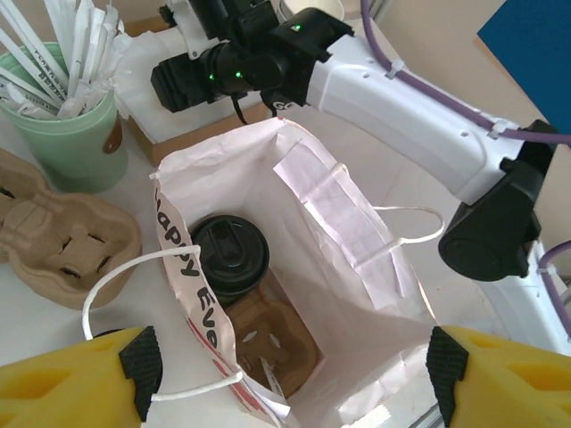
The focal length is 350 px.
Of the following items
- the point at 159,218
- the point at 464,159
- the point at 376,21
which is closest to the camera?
the point at 159,218

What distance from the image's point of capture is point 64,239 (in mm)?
385

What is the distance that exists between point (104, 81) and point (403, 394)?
0.52m

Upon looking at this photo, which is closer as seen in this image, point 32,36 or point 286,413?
point 286,413

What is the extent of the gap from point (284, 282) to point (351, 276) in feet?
0.48

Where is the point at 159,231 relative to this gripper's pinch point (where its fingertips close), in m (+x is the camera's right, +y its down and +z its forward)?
(-0.090, -0.022, 0.152)

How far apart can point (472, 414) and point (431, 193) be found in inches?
24.36

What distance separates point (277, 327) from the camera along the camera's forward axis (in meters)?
0.44

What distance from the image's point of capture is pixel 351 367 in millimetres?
323

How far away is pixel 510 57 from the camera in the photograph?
25.16 inches

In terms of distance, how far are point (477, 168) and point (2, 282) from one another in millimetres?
505

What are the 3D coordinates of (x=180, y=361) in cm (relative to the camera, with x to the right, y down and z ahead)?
(-12.6, 17.8, 41.8)

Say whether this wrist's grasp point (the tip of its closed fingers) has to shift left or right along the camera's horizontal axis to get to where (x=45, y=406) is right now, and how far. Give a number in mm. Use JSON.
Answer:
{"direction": "left", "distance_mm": 41}

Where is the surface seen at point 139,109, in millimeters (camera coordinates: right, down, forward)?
(-205, -146, 489)

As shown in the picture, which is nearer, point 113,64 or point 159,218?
point 159,218

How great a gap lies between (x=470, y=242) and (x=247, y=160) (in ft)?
0.69

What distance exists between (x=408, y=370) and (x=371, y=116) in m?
0.20

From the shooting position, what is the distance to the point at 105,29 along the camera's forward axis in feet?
1.07

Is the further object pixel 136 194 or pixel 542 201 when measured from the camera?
pixel 542 201

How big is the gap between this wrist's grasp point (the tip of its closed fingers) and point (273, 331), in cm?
37.3

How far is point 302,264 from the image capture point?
372 mm

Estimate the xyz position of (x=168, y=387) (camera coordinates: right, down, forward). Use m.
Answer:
(-0.137, 0.202, 0.403)

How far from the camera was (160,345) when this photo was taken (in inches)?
16.48

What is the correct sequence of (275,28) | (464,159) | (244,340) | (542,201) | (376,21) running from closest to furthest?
(464,159) → (275,28) → (244,340) → (542,201) → (376,21)

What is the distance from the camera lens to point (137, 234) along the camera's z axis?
38.0 cm

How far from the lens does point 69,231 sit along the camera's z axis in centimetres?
38.9

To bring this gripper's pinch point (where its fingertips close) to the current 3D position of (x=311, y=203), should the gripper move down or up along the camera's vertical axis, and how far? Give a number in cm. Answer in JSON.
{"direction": "up", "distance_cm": 4.3}
